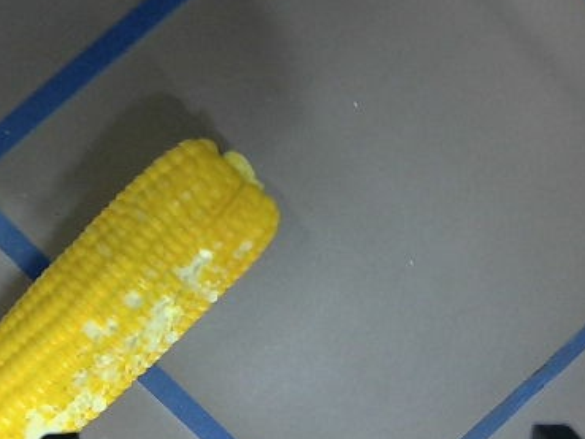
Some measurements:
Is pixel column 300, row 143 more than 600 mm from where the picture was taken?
No.
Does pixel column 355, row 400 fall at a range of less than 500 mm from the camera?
Yes.
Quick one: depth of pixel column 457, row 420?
Approximately 341 mm.
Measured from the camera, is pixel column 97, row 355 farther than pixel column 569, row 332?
No.
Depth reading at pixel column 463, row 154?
Approximately 310 mm.
